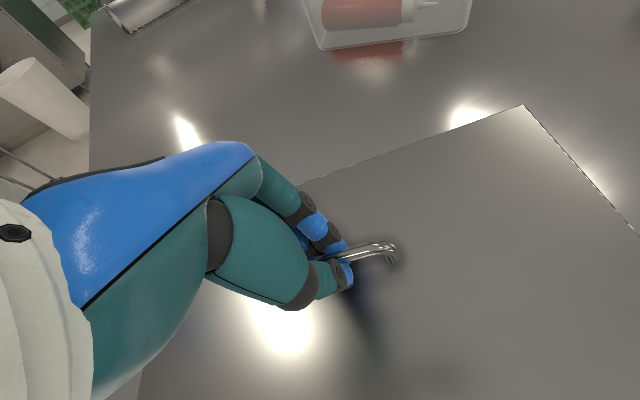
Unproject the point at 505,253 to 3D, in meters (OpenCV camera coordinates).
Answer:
(0.107, 0.031, 0.161)

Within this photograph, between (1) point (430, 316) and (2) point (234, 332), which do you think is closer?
(1) point (430, 316)

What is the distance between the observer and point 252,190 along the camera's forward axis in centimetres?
11.6

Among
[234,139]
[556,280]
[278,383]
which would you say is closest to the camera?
[556,280]

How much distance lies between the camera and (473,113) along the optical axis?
1.330 feet

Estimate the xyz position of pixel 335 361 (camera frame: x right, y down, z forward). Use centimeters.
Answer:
(0.9, 9.5, 16.5)

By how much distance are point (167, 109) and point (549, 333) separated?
749 millimetres

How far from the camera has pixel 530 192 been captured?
0.565 ft

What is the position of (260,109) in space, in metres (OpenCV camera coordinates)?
(-0.118, -0.179, 0.552)

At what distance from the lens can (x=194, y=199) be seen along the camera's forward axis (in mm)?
76

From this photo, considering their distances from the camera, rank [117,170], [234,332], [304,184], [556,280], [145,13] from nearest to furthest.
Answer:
[117,170]
[556,280]
[234,332]
[304,184]
[145,13]

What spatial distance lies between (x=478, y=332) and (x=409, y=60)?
48.8 cm

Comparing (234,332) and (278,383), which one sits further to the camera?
(234,332)

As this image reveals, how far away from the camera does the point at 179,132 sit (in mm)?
589

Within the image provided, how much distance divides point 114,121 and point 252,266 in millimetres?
808

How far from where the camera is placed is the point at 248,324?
19.7 cm

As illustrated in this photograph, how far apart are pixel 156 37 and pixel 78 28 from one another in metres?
5.55

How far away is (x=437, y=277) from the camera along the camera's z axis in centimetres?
16.7

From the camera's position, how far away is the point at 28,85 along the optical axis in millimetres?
2168

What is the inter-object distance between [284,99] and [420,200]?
0.43 m

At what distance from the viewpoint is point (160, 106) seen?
0.67 meters

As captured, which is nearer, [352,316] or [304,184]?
[352,316]

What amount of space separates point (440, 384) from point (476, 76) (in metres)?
0.46
